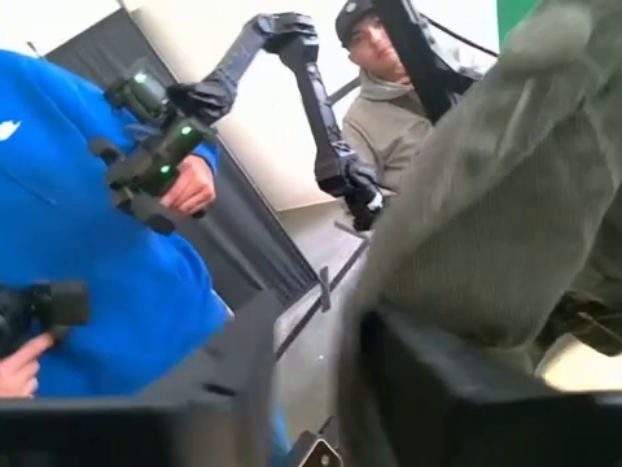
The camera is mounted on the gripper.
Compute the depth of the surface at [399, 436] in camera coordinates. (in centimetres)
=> 8.2
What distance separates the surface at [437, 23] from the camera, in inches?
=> 21.0
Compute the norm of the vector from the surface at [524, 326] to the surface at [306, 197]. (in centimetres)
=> 353.5
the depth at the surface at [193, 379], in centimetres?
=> 6.0
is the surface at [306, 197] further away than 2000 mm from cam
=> Yes
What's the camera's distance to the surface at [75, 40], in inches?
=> 73.5
